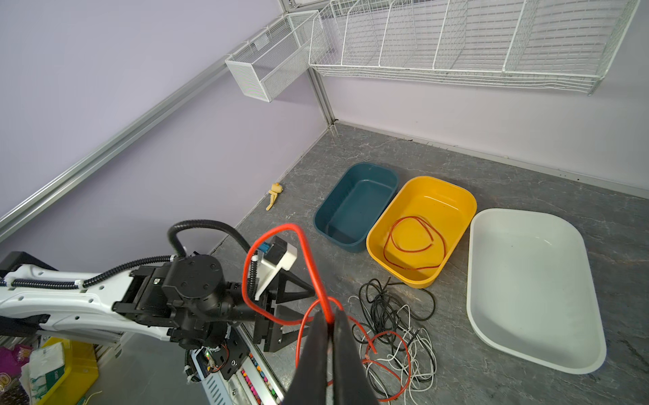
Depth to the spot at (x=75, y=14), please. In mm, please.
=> 453 mm.
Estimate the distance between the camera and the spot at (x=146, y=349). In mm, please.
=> 630 mm.
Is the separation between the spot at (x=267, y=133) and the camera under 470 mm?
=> No.
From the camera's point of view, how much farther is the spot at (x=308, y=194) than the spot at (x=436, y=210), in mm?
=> 201 mm.
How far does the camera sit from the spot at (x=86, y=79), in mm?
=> 490 mm.
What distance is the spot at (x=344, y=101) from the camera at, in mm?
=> 901 mm.
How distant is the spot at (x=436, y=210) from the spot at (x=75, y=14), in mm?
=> 871 mm.
